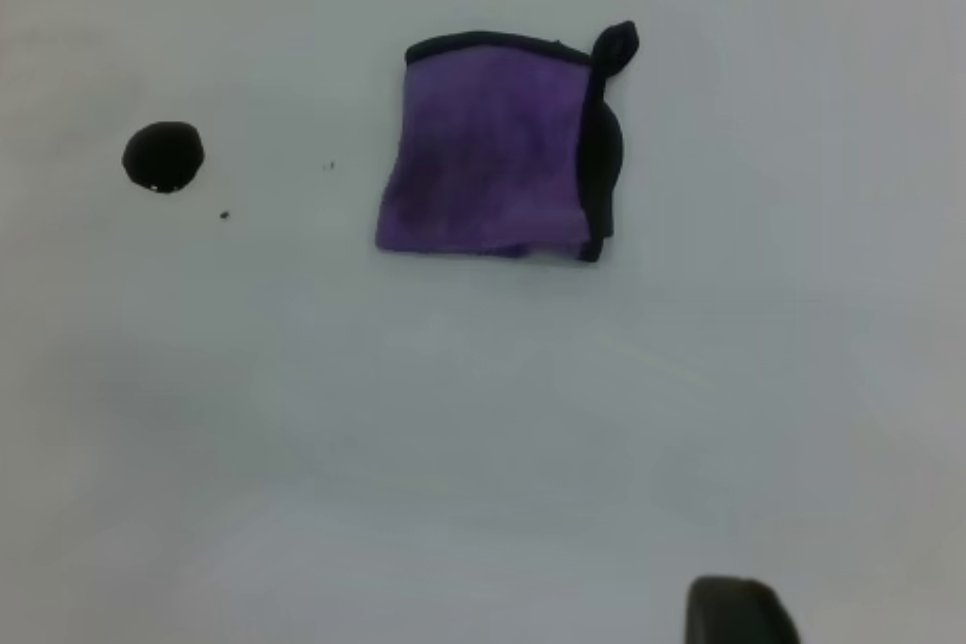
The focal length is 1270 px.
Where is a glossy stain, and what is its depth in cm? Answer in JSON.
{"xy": [162, 158], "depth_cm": 61.0}
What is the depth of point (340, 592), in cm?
49.4
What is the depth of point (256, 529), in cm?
51.0
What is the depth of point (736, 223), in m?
0.574
